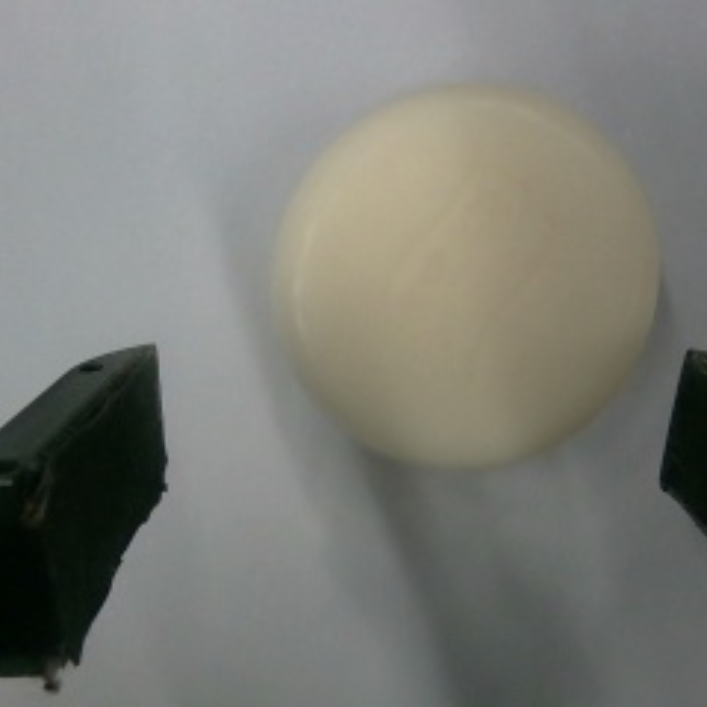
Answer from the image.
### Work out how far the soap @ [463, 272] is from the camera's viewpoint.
~10.3 cm.

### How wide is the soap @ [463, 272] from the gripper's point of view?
~6.2 cm.

